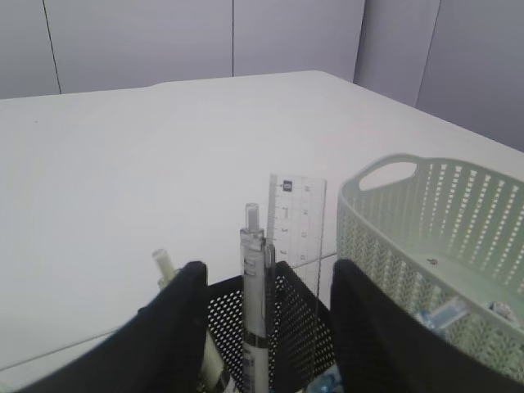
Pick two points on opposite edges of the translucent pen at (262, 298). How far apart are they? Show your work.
True size ≈ 1.3 cm
Opposite edges: (243, 298), (274, 298)
Size in the image = 274 - 243 = 31 px
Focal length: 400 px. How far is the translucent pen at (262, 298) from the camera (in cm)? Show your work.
Distance = focal length * true size / size in the image = 400 * 1.3 / 31 = 16.8 cm
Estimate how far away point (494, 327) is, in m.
0.194
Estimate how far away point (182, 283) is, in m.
0.101
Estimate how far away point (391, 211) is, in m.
0.350
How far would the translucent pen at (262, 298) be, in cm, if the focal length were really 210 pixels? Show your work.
Distance = focal length * true size / size in the image = 210 * 1.3 / 31 = 8.8 cm
